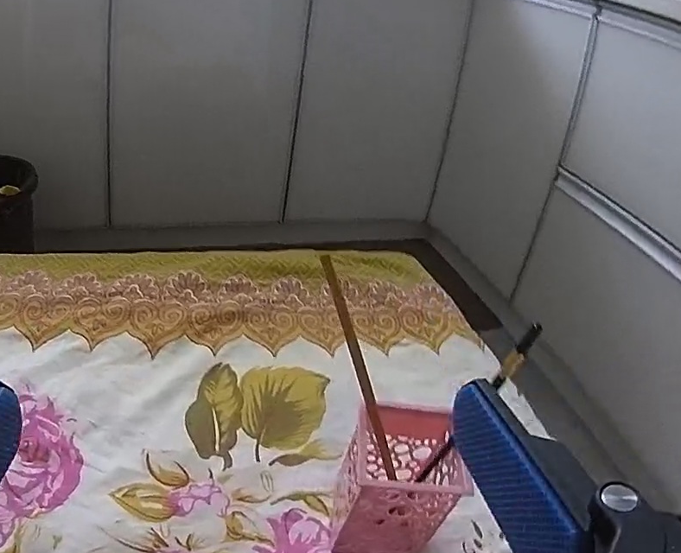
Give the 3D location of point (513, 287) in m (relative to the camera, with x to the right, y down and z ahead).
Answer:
(0.379, 0.027, 1.119)

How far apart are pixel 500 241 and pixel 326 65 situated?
0.537 metres

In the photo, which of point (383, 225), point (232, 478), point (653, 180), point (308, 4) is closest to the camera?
point (232, 478)

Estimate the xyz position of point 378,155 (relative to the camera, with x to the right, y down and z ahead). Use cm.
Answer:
(9.6, -28.5, 125.6)

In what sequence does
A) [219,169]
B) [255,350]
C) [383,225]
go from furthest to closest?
[383,225]
[219,169]
[255,350]

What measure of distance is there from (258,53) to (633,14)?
732mm

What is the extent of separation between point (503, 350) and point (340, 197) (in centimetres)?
52.7

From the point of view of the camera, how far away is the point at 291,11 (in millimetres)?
982

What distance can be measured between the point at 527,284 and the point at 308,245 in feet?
1.797

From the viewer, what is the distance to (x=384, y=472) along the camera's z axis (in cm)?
35.0

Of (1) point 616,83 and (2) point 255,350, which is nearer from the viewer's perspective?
(2) point 255,350

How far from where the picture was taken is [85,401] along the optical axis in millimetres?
419

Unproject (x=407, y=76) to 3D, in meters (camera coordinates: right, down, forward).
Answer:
(0.166, -0.452, 1.161)

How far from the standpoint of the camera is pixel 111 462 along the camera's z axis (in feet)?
1.244

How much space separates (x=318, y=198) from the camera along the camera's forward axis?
1.260 metres

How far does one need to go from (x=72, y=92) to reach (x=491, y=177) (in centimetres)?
90.9

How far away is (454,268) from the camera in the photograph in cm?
137.5

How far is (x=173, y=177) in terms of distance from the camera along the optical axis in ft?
3.570

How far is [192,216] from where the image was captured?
1158 mm

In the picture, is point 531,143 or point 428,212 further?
point 428,212

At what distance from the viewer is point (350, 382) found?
1.713ft

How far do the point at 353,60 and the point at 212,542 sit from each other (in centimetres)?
100.1

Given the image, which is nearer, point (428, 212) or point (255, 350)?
point (255, 350)
